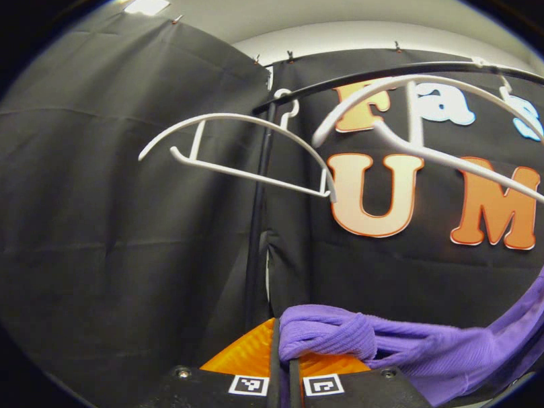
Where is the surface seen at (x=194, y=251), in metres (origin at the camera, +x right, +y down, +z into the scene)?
(-0.238, 0.161, 0.612)

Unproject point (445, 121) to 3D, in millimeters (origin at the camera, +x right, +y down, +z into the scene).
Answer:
(537, -313, 466)

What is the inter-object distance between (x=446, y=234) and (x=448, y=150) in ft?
0.93

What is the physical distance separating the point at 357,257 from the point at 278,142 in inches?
21.79

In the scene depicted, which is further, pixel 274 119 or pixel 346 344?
pixel 274 119

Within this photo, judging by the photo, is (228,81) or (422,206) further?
(228,81)

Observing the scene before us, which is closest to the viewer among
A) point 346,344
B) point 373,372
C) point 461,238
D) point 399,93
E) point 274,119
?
point 373,372

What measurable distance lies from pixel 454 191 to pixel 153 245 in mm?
860

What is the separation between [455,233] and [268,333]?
24.14 inches

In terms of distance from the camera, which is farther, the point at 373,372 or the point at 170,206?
the point at 170,206

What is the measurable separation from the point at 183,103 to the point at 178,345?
0.88 metres

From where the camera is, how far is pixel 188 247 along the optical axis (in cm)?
59.7

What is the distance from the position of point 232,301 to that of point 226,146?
62.8 cm

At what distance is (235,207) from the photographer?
2.462 ft

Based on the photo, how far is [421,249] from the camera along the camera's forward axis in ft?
1.64

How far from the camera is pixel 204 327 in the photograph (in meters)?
0.60

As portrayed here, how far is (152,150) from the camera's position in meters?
0.51

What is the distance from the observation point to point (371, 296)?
1.892 ft

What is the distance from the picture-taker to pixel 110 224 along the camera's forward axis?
419mm

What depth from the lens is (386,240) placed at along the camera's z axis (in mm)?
569

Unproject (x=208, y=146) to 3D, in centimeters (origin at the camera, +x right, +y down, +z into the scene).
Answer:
(-20.6, -21.4, 65.5)

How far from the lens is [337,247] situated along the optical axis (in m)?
0.67

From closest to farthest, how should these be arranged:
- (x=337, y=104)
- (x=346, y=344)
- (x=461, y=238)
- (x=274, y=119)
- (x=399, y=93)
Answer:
1. (x=346, y=344)
2. (x=274, y=119)
3. (x=461, y=238)
4. (x=399, y=93)
5. (x=337, y=104)
